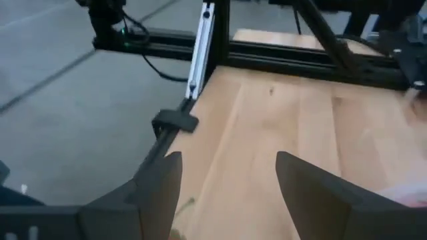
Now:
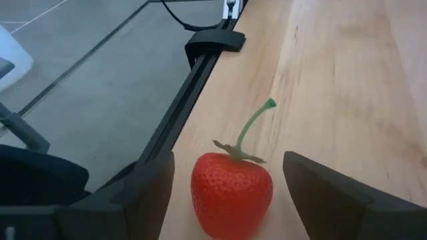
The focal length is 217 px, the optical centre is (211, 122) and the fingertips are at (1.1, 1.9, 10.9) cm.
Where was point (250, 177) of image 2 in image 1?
out of view
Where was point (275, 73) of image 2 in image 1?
[215, 153]
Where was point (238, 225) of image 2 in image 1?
out of view
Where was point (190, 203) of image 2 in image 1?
out of view
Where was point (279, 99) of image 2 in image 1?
[215, 174]
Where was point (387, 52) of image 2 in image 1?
[292, 148]
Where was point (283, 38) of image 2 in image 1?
[226, 125]
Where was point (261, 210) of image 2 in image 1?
out of view
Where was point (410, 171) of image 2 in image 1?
out of view
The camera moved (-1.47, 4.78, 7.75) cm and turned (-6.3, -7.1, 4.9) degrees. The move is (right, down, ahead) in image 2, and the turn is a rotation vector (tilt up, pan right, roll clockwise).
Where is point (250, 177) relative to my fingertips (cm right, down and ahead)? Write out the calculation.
In image 1: out of view, so can't triangulate
Estimated depth ~ 9.5 cm
Right of the camera = (x - centre x) * depth / focal length = (250 - 211) * 9.5 / 217 = 1.7 cm
Down from the camera = (y - centre y) * depth / focal length = (177 - 122) * 9.5 / 217 = 2.4 cm
From the fingertips = (right, down, depth) - fingertips = (1.7, 2.4, 9.5) - (1.1, 1.9, 10.9) = (0.6, 0.5, -1.4) cm
If I closed now, would that point be between the fingertips? yes
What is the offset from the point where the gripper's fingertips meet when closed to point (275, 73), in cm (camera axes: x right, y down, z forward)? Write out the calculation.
In image 1: (215, 153)
Lens distortion: small
Without the rotation = (215, 153) rotated by (6.3, 7.1, -4.9) degrees = (244, 128)
Parallax in y = 128 - 73 = 55 px
Pixels from centre = 128 - 122 = 6 px
Depth = (focal length * move down - pixels from centre * move ahead) / parallax = (217 * 4.78 - 6 * 7.75) / 55 = (1037.26 - 46.5) / 55 = 990.76 / 55 = 18.0 cm
Right of the camera = (x - centre x) * depth / focal length = (275 - 211) * 18.0 / 217 = 5.3 cm
Down from the camera = (y - centre y) * depth / focal length = (73 - 122) * 18.0 / 217 = -4.1 cm
From the fingertips = (right, down, depth) - fingertips = (5.3, -4.1, 18.0) - (1.1, 1.9, 10.9) = (4.2, -6.0, 7.1) cm
If I closed now, would that point be between the fingertips? no
